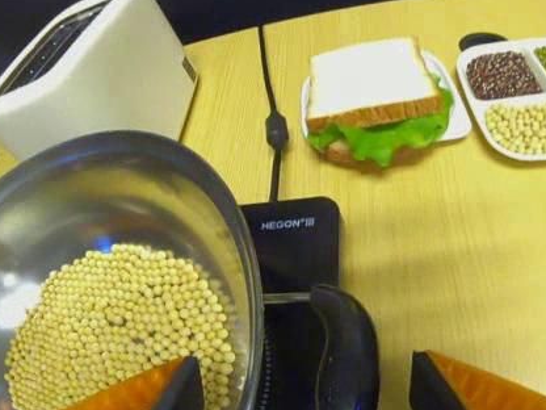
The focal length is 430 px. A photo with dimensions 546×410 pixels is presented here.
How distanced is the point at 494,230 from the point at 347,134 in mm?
129

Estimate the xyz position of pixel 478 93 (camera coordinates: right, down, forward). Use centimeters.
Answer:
(16.8, -10.2, 31.2)

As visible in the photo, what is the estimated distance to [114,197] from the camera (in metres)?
0.26

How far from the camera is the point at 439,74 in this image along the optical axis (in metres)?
0.34

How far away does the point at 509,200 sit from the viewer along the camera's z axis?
0.858 feet

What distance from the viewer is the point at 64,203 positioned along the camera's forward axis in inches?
10.47

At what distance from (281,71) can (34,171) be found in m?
0.29

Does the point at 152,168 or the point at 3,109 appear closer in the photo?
the point at 152,168

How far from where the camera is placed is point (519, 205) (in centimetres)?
25.6

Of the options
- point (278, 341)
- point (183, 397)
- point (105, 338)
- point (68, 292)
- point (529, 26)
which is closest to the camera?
point (183, 397)

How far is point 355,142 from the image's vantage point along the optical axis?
30.0cm

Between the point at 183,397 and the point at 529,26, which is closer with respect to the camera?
the point at 183,397

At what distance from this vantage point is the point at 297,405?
0.18 meters

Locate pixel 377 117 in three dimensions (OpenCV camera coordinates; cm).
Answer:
(7.4, -7.0, 29.4)

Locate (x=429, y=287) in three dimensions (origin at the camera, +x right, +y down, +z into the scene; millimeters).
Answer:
(96, 59, 248)

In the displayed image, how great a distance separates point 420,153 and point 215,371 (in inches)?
9.07

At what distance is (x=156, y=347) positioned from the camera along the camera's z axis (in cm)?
21.8

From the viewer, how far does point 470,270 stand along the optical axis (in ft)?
0.80

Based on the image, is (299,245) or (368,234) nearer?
(299,245)

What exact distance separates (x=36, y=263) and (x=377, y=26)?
17.37 inches

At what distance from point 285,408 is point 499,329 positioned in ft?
0.43

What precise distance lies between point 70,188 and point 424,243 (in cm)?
23.7

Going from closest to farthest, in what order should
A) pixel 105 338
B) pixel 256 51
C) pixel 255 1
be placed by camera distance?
pixel 105 338 → pixel 256 51 → pixel 255 1
